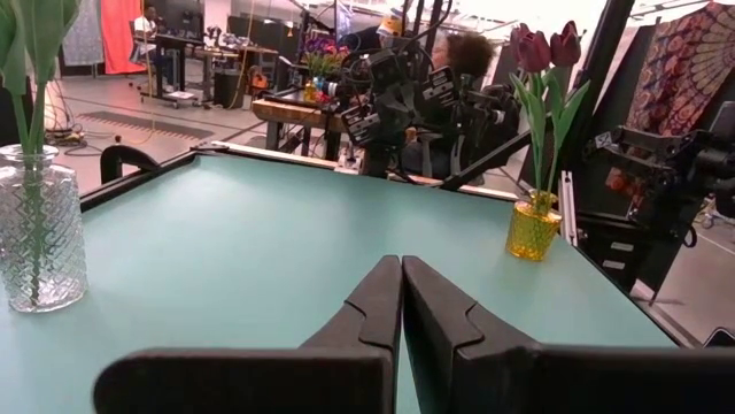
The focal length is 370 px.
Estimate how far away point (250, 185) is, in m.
0.658
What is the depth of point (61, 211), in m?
0.300
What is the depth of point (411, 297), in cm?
8.5
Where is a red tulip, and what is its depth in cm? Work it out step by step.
Location: (565, 41)
Edge pixels: (563, 28), (567, 66)
Apparent span = √((567 − 563)² + (66 − 28)²) = 38 px
Actual span ≈ 4.4 cm
Depth = focal length × actual span / apparent span = 370 × 4.4 / 38 = 42.8 cm
